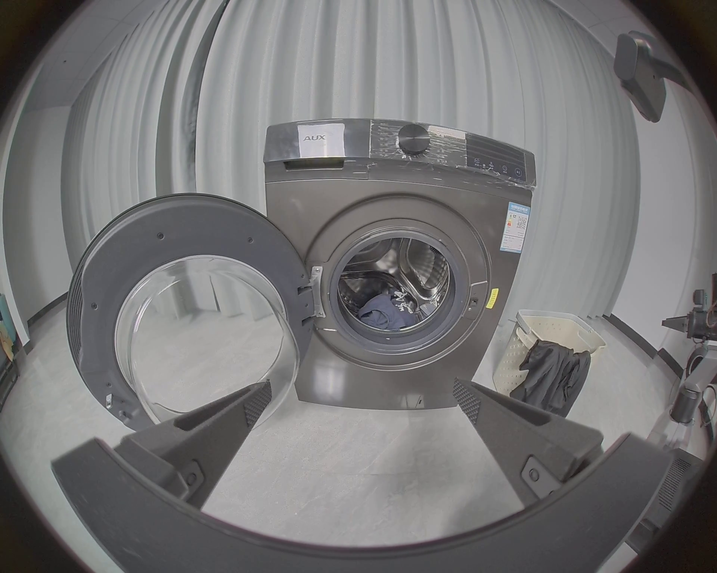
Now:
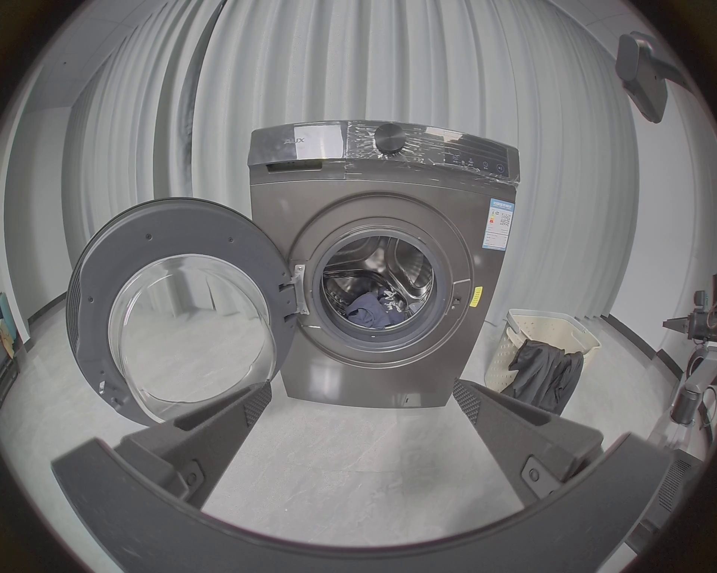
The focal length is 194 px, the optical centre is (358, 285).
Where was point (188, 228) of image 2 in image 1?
[204, 227]
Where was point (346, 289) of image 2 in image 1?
[356, 290]
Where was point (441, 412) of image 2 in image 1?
[452, 413]
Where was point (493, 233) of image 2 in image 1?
[511, 236]
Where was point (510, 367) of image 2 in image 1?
[520, 367]
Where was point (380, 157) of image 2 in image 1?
[404, 157]
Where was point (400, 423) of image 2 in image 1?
[412, 424]
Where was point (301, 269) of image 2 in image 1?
[319, 271]
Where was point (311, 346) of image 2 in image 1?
[325, 349]
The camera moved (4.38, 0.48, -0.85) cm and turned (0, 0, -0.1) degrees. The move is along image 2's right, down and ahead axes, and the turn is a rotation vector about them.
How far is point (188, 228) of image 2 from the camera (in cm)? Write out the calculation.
Same point in image 1: (204, 227)
Lens distortion: too large to triangulate
Depth by eye ≈ 22.8 cm
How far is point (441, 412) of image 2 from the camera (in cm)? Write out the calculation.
Same point in image 1: (452, 413)
Lens distortion: too large to triangulate
Depth by eye ≈ 62.2 cm
